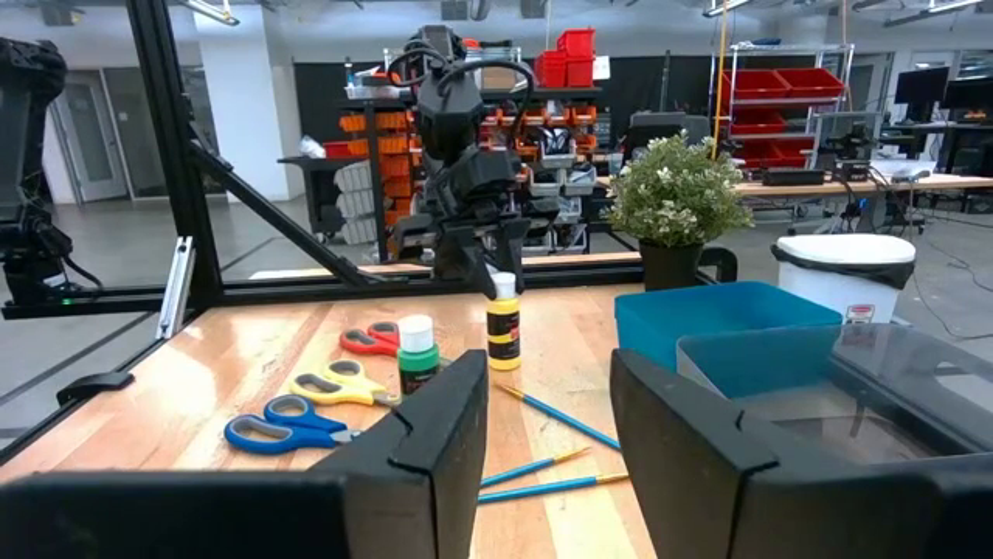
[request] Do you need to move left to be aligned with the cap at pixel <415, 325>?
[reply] Yes
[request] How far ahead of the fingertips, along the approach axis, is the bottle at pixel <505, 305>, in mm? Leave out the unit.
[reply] 365
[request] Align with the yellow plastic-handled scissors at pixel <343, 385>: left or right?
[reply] left
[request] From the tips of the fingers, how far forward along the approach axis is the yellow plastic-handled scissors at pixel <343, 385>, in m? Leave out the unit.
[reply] 0.326
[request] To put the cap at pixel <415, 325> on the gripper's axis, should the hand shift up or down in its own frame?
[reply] down
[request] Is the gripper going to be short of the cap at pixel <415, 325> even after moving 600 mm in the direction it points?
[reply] No
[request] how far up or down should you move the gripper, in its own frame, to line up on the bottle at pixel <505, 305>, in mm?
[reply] 139 down
